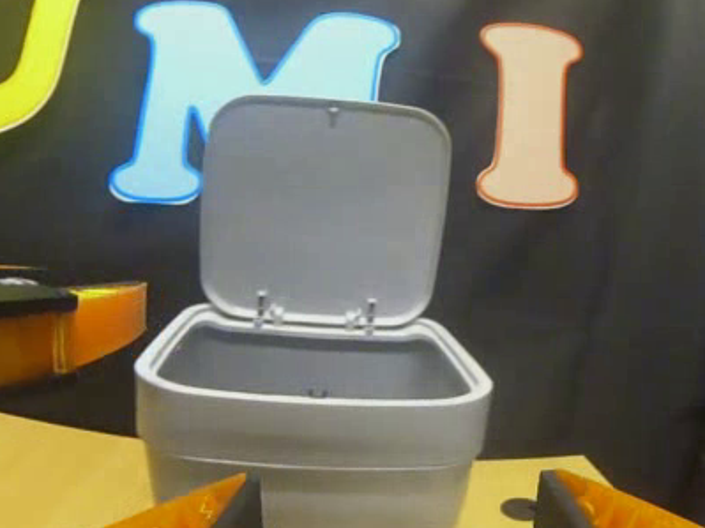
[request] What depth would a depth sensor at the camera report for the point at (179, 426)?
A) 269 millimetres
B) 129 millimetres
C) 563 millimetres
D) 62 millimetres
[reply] A
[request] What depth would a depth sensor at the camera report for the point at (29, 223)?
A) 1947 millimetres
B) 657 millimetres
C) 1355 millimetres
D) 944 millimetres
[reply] B
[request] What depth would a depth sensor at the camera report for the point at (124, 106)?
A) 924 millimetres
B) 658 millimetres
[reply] B
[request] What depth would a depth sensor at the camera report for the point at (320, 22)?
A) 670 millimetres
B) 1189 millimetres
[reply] A
